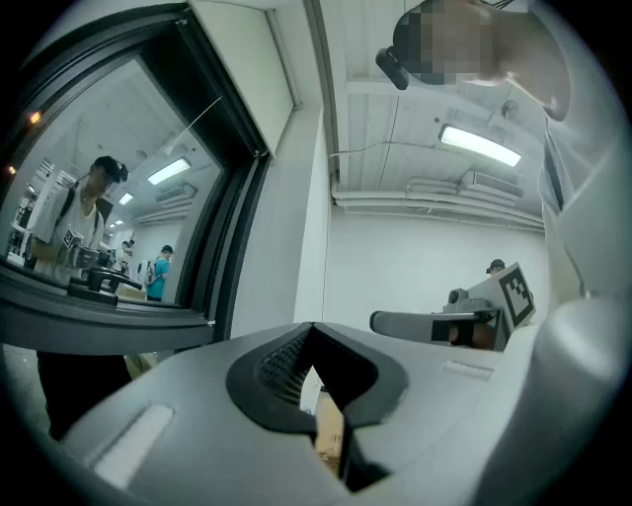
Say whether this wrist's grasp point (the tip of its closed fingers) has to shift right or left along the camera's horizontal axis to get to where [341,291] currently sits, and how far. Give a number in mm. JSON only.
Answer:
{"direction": "right", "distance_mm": 365}

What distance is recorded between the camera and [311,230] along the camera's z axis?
65.4 centimetres

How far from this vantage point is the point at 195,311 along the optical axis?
406 mm

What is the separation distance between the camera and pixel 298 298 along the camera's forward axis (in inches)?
19.08

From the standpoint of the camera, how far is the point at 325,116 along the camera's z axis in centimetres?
119.5

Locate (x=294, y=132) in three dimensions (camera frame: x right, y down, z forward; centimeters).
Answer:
(-11.6, -72.0, 76.0)

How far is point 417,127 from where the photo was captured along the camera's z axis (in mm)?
1115

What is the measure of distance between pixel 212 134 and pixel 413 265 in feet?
8.07

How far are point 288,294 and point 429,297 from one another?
7.153ft

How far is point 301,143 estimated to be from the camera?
707mm

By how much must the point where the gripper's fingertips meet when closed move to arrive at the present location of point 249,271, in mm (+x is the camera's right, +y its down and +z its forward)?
(-243, 19, 405)

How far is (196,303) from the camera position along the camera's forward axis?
41.6 cm

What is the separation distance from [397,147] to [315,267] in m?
1.76

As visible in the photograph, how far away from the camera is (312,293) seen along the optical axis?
2.346ft

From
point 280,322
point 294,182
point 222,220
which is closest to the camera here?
point 280,322

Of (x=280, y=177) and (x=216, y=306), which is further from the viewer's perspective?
(x=280, y=177)

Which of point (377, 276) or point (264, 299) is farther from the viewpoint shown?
point (377, 276)

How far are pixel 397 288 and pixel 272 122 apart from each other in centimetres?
219.3

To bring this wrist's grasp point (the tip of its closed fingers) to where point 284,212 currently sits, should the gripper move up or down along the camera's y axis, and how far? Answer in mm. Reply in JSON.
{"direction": "up", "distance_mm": 205}

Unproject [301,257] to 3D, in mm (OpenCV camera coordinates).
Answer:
(-42, 21, 503)

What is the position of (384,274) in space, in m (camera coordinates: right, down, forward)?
(0.987, 0.320, 1.954)

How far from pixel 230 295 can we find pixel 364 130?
189.6 cm

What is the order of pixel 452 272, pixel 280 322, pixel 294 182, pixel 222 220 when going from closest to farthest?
1. pixel 280 322
2. pixel 222 220
3. pixel 294 182
4. pixel 452 272

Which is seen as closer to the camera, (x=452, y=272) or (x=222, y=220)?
(x=222, y=220)

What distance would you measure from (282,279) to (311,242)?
24.0 centimetres

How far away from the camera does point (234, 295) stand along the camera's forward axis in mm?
482

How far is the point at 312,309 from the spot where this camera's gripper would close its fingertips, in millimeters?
670
